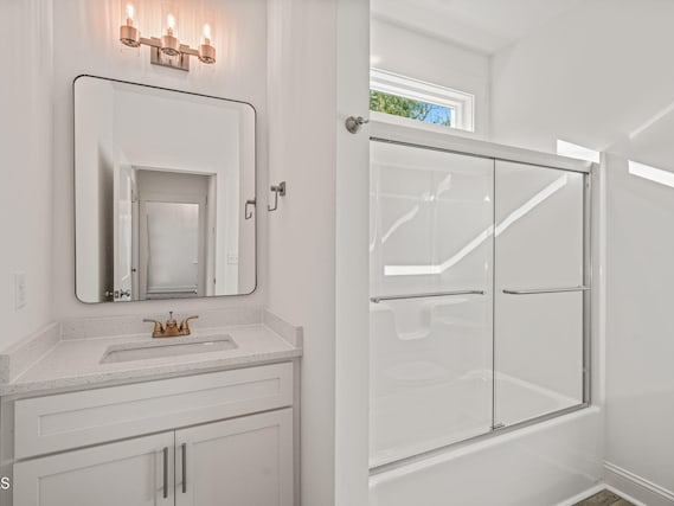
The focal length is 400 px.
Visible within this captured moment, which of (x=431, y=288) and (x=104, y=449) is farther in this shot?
(x=431, y=288)

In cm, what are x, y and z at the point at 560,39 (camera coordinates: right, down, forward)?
(135, -128, 233)

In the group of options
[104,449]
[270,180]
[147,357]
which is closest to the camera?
[104,449]

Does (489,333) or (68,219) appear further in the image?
(489,333)

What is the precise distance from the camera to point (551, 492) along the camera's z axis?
183cm

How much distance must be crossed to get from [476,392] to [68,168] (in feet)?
7.55

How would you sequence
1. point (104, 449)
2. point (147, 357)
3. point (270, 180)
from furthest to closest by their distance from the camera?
1. point (270, 180)
2. point (147, 357)
3. point (104, 449)

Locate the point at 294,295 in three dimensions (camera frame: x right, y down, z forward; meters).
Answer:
(-0.18, 0.18, 1.71)

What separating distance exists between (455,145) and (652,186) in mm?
959

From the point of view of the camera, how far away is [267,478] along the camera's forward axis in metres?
1.57

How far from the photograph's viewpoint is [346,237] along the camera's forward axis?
1.32 metres

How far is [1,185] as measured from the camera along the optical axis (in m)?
1.27

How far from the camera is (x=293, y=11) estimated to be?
5.64ft

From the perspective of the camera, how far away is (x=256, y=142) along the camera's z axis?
2091mm

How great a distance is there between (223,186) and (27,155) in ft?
2.57

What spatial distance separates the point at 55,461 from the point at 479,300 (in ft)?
6.62

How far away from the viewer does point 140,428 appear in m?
1.40

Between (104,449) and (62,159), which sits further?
(62,159)

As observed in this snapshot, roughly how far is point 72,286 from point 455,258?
1.91 metres

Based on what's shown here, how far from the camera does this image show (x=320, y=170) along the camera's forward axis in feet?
4.66

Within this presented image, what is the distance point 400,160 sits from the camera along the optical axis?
81.0 inches

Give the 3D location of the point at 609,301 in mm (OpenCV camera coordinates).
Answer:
(1435, 255, 2034)

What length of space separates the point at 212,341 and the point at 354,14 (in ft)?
4.90
